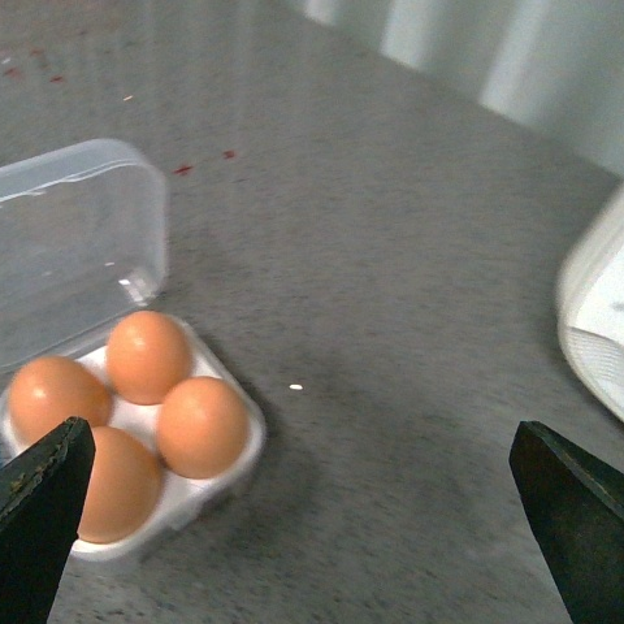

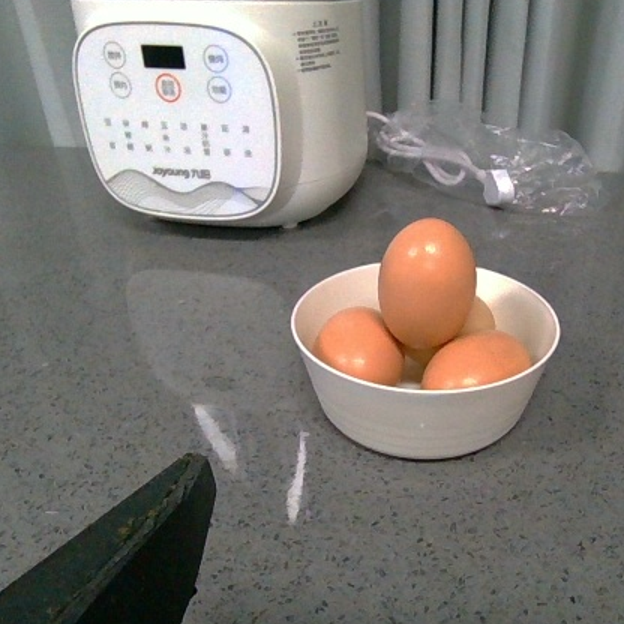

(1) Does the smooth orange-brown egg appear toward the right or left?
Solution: right
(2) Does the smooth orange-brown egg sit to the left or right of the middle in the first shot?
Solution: left
